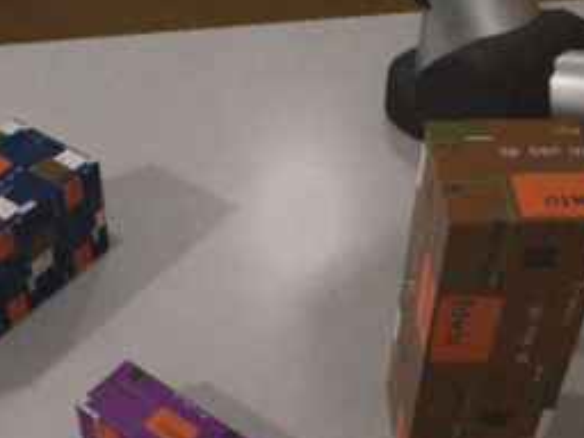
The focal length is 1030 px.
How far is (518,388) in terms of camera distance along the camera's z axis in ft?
1.625

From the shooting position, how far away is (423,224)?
484 mm

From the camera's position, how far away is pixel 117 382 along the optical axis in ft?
1.796

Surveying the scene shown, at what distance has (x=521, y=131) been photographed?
0.471 m

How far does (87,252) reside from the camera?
0.659m

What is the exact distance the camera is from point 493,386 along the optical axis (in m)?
0.494

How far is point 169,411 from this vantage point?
1.752 feet
